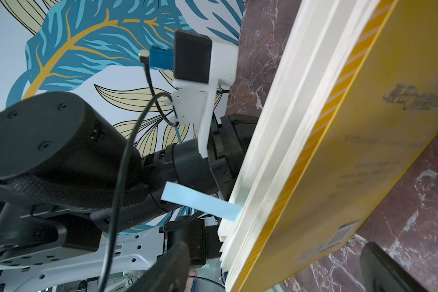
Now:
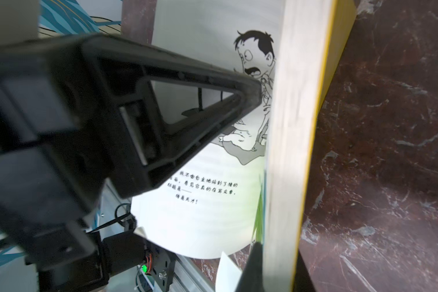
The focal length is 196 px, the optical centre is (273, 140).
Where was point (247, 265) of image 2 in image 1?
moved
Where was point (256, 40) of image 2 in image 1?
moved
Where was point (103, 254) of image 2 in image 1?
[204, 239]
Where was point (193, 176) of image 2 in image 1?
hidden
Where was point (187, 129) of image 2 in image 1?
moved
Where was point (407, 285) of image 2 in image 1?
out of view
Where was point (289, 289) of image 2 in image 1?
moved
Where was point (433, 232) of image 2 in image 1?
out of view
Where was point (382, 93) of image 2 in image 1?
out of view
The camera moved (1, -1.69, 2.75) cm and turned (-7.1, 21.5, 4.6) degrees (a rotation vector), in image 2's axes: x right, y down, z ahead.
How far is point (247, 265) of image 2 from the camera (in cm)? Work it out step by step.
Same point in image 1: it moved, so can't triangulate
Depth by eye ~ 7.8 cm
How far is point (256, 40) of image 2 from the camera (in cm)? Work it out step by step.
Same point in image 1: it moved, so can't triangulate
Depth by eye ~ 13.2 cm
